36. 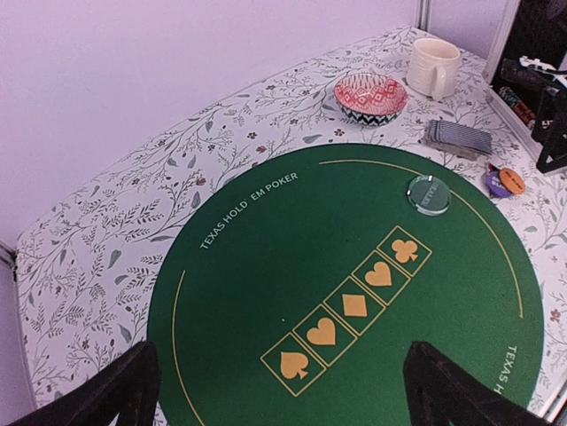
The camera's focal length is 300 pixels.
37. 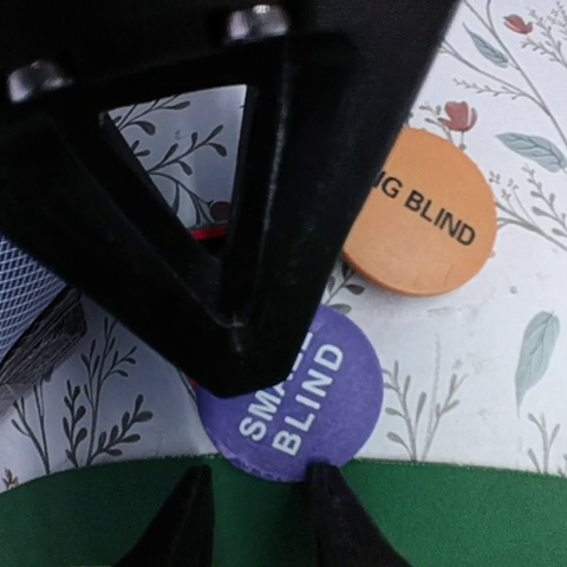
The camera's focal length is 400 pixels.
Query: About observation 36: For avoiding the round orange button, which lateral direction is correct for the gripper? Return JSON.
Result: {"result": "left"}
